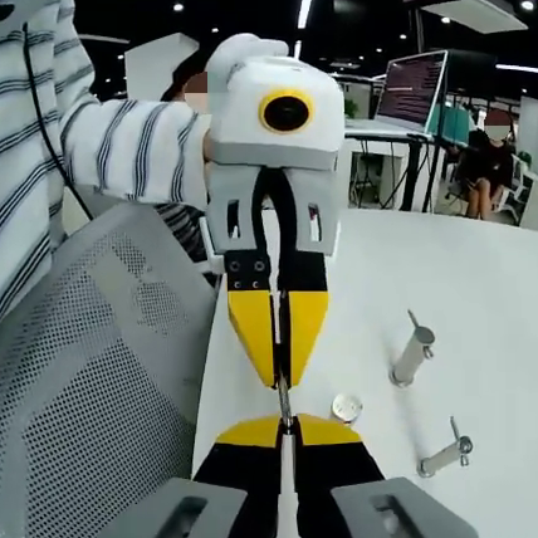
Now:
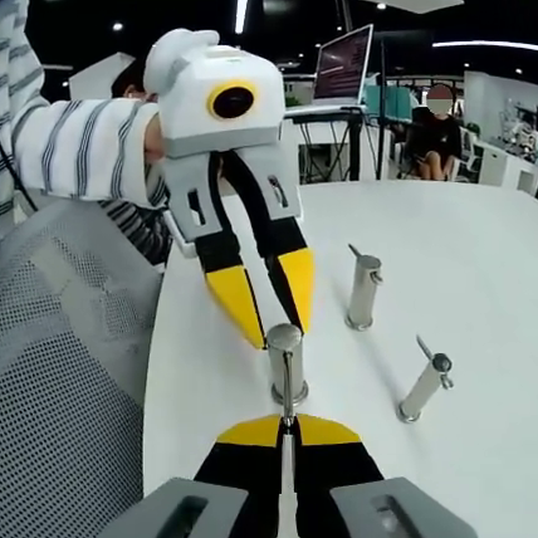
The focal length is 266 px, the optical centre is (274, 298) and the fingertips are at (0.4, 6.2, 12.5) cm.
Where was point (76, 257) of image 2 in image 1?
[133, 268]
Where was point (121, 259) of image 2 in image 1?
[177, 270]
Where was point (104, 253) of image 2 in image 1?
[161, 263]
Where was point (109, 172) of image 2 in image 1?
[169, 177]
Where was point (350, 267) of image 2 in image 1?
[406, 334]
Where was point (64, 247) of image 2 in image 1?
[121, 257]
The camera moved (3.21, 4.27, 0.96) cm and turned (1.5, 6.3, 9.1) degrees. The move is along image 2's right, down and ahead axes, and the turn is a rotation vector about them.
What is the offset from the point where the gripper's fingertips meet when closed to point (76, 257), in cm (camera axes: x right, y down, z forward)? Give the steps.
Same point in image 1: (133, 268)
Lens distortion: too large to triangulate
Estimated depth ~ 20.7 cm
Right of the camera ~ -19.7 cm
Down from the camera ~ -4.1 cm
From the fingertips = (right, down, depth) - fingertips = (-19.7, -4.1, 20.7) - (0.4, 6.2, 12.5) = (-20.1, -10.3, 8.2) cm
Is that point where the fingertips would close? no
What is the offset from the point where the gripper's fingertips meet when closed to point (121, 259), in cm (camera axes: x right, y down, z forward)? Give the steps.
Same point in image 1: (177, 270)
Lens distortion: too large to triangulate
Estimated depth ~ 26.7 cm
Right of the camera ~ -17.7 cm
Down from the camera ~ -4.4 cm
From the fingertips = (right, down, depth) - fingertips = (-17.7, -4.4, 26.7) - (0.4, 6.2, 12.5) = (-18.1, -10.6, 14.2) cm
Is that point where the fingertips would close? no
